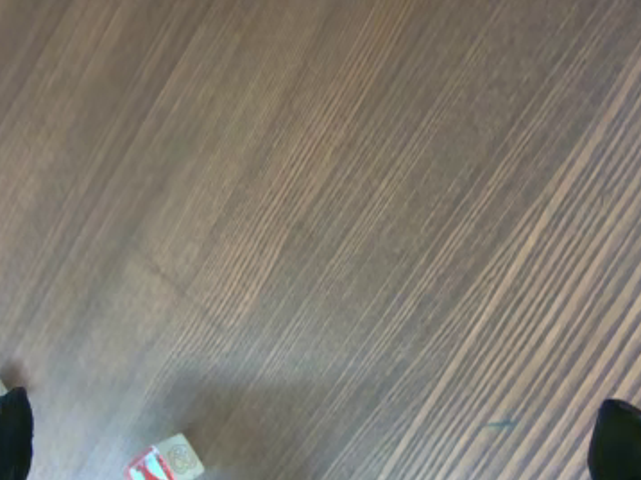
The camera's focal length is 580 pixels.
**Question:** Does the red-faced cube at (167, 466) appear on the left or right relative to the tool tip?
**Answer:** left

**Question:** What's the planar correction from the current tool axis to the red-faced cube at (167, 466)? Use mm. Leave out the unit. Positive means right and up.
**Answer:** (-91, -223)

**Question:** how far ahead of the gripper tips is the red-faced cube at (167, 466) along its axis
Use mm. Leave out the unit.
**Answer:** 191

